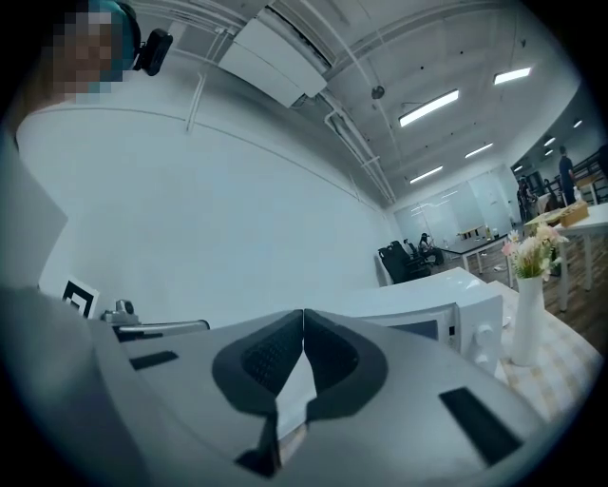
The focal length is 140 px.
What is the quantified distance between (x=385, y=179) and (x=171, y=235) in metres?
3.733

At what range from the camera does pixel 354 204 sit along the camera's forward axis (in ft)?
6.991

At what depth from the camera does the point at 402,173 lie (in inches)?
146.71

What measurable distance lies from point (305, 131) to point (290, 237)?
72.94 inches

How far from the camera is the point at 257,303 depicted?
58.9cm

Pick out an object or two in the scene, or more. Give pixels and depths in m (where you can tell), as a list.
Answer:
- vase [525, 320]
- microwave [428, 309]: 0.228 m

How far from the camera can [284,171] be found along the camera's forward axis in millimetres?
1070

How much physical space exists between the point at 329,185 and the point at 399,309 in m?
1.592

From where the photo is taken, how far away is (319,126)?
1.943m

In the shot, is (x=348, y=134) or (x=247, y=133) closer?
(x=247, y=133)

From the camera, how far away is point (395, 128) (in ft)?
7.581

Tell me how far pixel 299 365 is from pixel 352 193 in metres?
2.370

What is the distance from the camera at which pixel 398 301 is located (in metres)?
0.330

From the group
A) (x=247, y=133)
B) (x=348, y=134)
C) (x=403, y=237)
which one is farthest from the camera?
(x=403, y=237)

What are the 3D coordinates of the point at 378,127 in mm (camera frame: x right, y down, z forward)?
(1554, -2350, 2308)

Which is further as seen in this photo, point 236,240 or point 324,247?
point 324,247

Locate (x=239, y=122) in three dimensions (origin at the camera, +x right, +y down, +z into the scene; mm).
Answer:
(-497, -932, 876)

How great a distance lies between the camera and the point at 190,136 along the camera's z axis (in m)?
0.552
